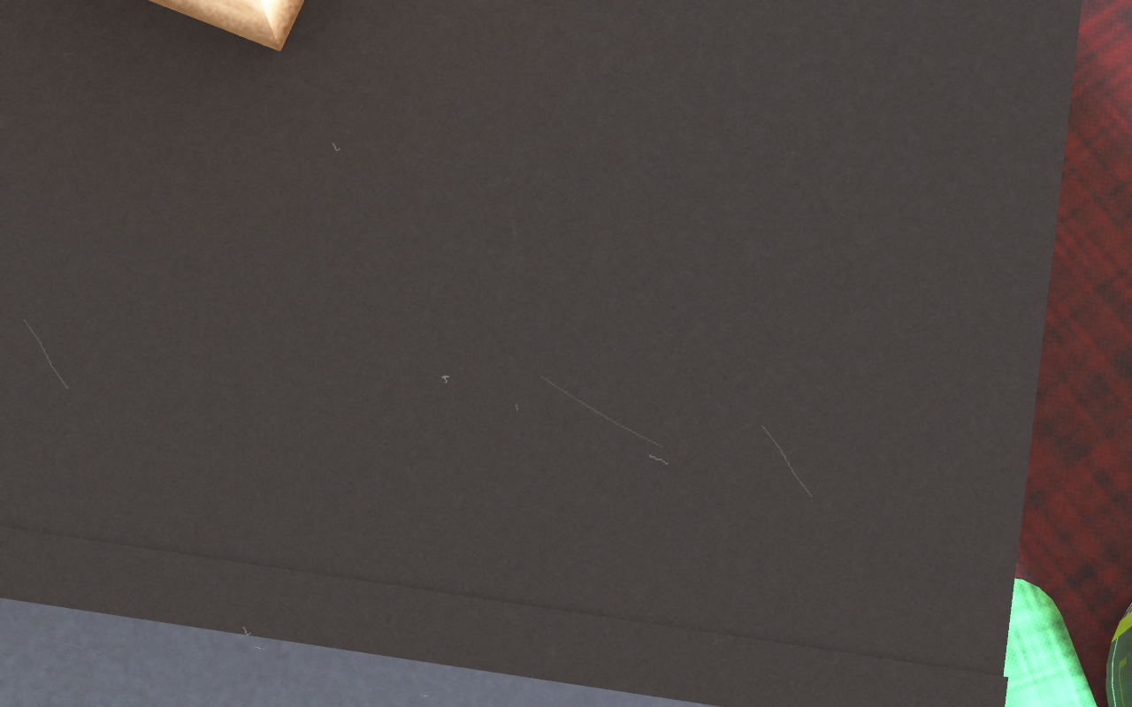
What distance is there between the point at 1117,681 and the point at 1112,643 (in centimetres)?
2.3

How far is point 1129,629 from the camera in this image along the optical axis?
78.0 centimetres

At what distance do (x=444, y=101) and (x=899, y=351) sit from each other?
0.199 ft

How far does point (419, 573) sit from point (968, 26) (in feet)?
0.297

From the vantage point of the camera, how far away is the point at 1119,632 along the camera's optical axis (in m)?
0.803

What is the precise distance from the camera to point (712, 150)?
0.313 m

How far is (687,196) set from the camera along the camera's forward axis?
0.312 meters

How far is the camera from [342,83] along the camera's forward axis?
0.317 meters

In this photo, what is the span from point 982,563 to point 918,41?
0.062 m

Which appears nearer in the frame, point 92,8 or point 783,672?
point 783,672

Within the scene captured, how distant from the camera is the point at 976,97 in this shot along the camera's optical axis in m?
0.314

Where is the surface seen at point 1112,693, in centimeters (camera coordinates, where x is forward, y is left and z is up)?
(80.0, -16.2, -10.1)

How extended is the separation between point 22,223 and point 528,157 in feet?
0.195

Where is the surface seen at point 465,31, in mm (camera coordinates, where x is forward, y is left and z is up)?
(318, 12, 38)

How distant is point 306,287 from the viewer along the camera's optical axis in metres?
0.311

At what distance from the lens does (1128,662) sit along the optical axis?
77.3 centimetres

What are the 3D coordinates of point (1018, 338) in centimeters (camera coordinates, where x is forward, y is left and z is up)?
(30.7, -5.1, 0.2)

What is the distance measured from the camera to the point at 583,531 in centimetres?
30.3

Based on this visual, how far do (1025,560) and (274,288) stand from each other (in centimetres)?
54.8
